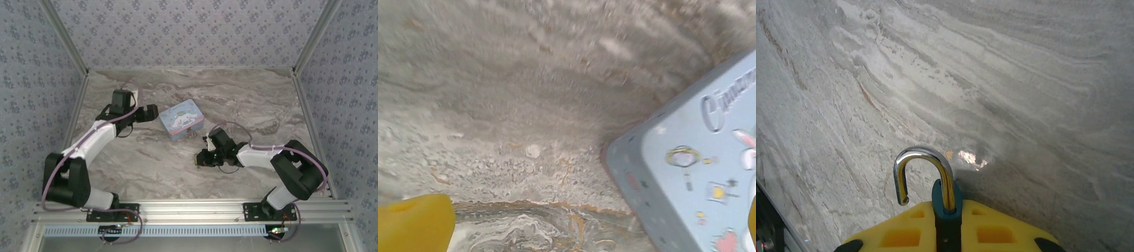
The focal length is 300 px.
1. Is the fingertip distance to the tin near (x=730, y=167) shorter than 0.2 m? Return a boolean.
true
